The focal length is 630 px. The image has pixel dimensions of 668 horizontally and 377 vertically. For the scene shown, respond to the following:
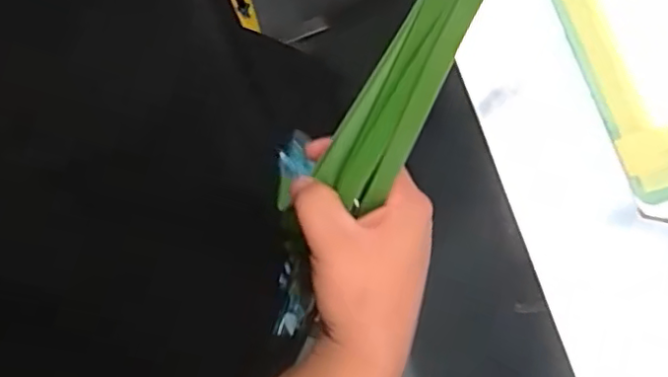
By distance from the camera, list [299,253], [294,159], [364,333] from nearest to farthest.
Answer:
1. [364,333]
2. [299,253]
3. [294,159]

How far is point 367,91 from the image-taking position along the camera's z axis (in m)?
0.360

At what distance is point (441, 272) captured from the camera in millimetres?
1535

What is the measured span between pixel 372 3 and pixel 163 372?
1013 mm

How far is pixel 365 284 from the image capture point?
0.347 m

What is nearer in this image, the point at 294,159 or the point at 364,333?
the point at 364,333

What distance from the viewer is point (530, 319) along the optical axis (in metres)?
1.400

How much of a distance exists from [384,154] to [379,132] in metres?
0.013

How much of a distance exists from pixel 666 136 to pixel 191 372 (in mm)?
498

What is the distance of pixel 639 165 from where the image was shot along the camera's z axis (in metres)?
0.603

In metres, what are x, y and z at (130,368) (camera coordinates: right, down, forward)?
(-0.113, 0.101, 0.373)

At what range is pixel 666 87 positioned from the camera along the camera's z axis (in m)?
0.648

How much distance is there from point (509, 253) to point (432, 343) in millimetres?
296

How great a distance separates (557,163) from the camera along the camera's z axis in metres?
0.777

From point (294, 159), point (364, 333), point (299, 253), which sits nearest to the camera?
point (364, 333)

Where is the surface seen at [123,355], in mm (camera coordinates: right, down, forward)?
(-117, 93, 372)

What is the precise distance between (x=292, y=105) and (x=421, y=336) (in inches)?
44.46

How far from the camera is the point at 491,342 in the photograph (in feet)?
4.750

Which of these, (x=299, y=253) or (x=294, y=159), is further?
(x=294, y=159)

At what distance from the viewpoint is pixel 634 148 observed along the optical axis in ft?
1.994

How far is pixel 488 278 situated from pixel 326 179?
1.181 meters

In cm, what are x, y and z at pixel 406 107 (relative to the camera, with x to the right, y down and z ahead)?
(4.1, -4.6, 35.0)
